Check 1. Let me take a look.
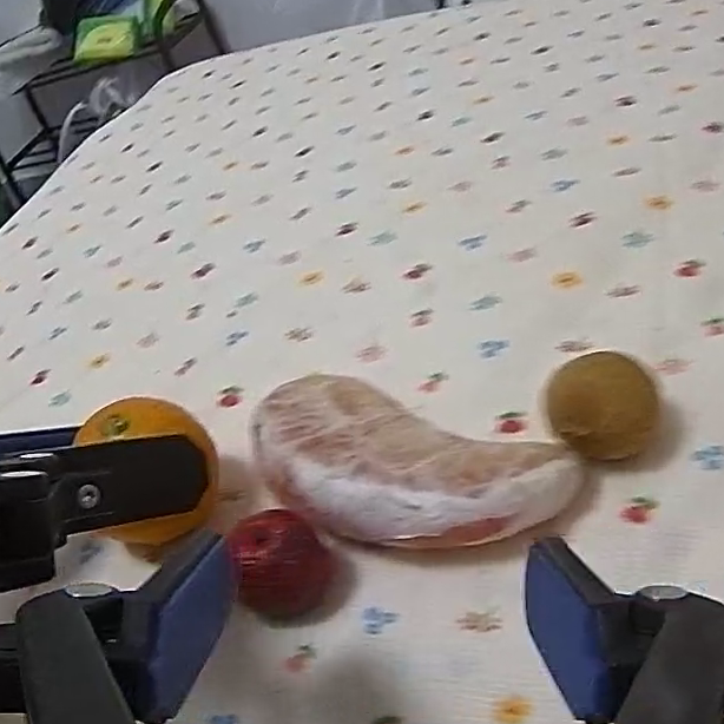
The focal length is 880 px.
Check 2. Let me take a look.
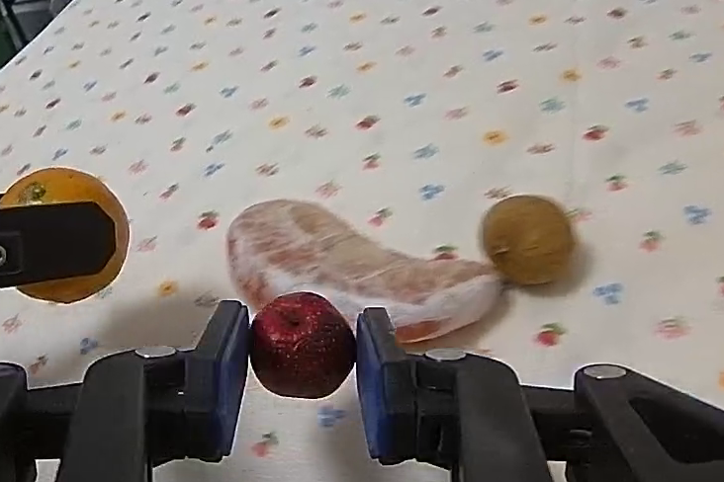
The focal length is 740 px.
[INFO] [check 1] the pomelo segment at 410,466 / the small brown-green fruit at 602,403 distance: 45 millimetres
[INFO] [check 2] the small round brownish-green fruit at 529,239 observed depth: 193 millimetres
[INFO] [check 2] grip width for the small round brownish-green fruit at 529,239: 27 millimetres
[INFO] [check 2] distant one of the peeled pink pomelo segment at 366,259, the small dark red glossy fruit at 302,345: The peeled pink pomelo segment
